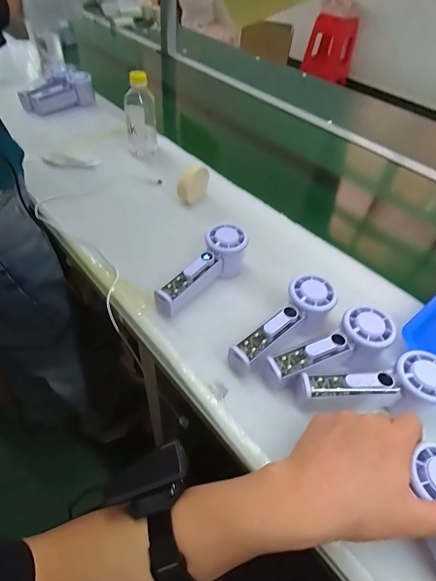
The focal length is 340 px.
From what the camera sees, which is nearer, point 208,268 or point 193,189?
point 208,268

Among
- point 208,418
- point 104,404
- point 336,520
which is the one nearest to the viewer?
point 336,520

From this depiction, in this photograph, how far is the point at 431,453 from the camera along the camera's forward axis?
29.3 centimetres

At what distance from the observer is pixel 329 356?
1.226 feet

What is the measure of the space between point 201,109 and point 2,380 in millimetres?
1110

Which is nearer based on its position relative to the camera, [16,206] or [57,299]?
[16,206]

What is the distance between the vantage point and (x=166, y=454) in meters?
0.285

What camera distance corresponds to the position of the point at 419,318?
17.18 inches

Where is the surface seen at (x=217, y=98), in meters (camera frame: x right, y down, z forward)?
(-0.001, -0.692, 1.227)

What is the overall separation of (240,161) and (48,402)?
4.206 ft

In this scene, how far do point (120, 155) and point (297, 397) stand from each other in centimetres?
59.4

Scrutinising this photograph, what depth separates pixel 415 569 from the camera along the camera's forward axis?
11.66 inches

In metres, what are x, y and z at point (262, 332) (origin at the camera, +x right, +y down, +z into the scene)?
(0.050, 0.047, 0.384)

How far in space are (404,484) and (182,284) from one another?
294mm

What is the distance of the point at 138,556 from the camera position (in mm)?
265

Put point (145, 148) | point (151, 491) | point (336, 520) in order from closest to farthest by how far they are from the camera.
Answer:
point (336, 520) → point (151, 491) → point (145, 148)

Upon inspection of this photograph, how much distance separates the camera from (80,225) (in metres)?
0.673

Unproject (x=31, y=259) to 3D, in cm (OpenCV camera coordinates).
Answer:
(-27.9, -4.6, 50.9)

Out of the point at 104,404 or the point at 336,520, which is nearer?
the point at 336,520

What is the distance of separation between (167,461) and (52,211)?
1.673ft

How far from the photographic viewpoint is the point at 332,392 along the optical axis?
348 mm

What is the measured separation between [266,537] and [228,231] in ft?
1.117

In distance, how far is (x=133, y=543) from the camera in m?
0.268
